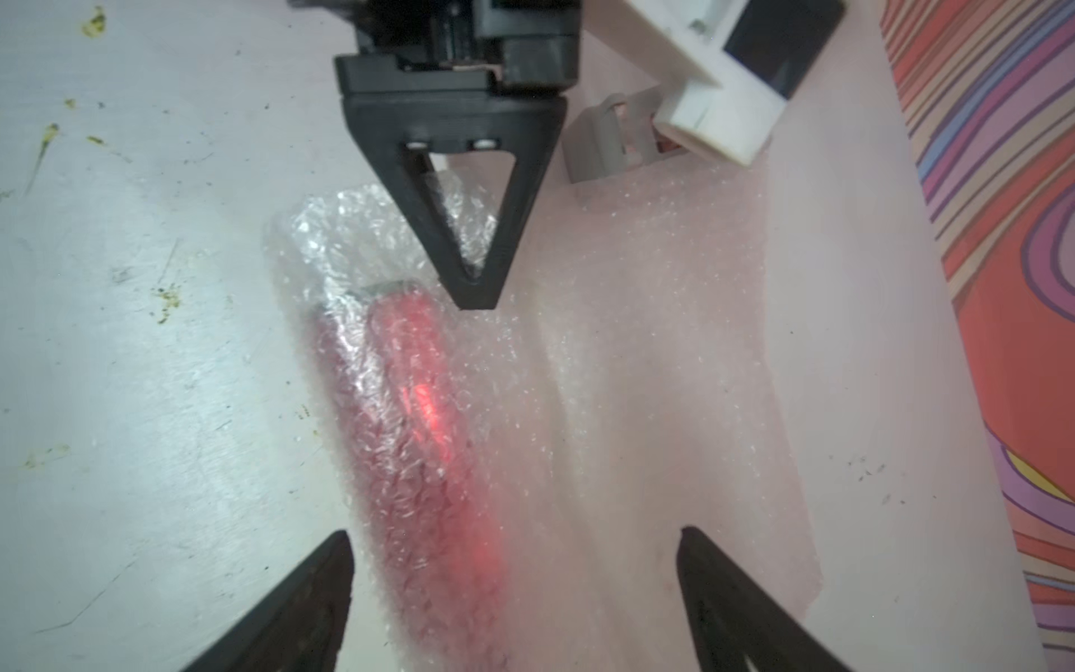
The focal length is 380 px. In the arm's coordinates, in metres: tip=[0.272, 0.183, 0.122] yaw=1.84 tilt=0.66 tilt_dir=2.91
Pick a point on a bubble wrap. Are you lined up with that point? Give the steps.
Bubble wrap: pixel (550, 428)
Spot straight below the gripper: (450, 457)
Error right in the image ≈ 0.058 m
Error up in the image ≈ 0.013 m
Image right, in the arm's axes = (cos(yaw), sin(yaw)) = (cos(1.84), sin(1.84)) = (-0.266, 0.964)
Image up, in the arm's axes = (-sin(yaw), cos(yaw)) = (-0.964, -0.266)
Move = error right · image right + error up · image up = 0.058 · (-0.266, 0.964) + 0.013 · (-0.964, -0.266) = (-0.028, 0.052) m
Goal = tip + move = (0.272, 0.183) + (-0.028, 0.052) = (0.244, 0.235) m
Length of the move = √((-0.028)² + 0.052²) = 0.059 m
Lined up (within 0.02 m)? 0.059 ≥ 0.02, so no
